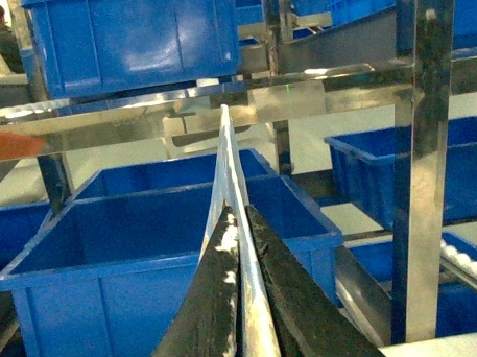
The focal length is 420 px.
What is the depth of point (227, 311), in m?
0.067
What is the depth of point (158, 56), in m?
0.687
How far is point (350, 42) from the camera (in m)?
0.625
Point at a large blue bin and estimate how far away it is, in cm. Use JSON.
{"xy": [159, 29], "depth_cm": 67.7}
